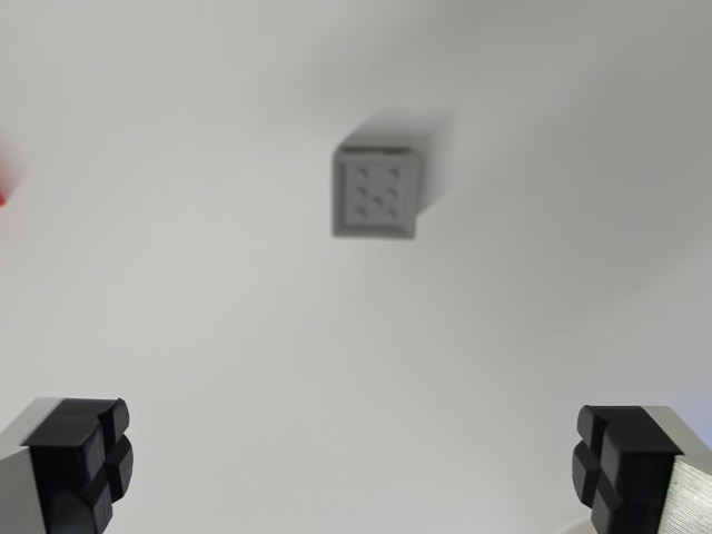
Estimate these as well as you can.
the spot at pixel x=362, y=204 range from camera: 36.2 centimeters.
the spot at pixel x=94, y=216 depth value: 41.3 centimeters.
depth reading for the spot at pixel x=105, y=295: 43.2 centimeters.
